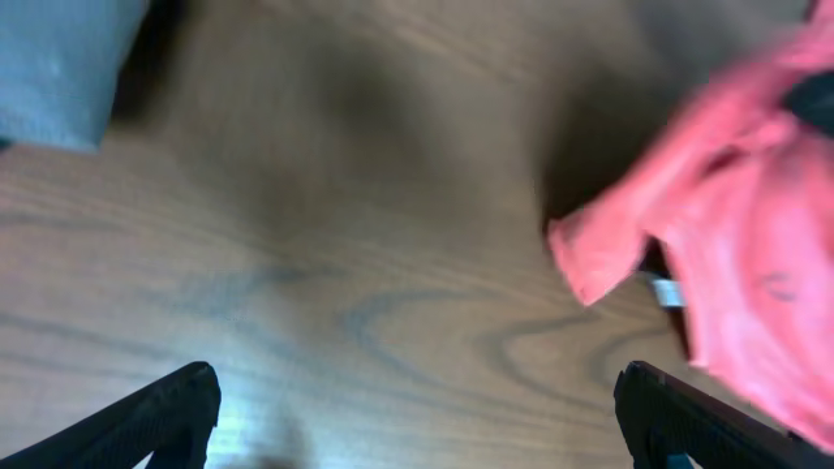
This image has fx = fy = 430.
Along where the gripper points, the separation between its tips and the grey garment at (65, 37) is 13.8 cm.
The lateral shift required before the jaws line up with the grey garment at (65, 37) is 16.0 cm to the left.
From the hand camera's perspective, the grey garment at (65, 37) is offset from the gripper centerline by 6.9 cm up.
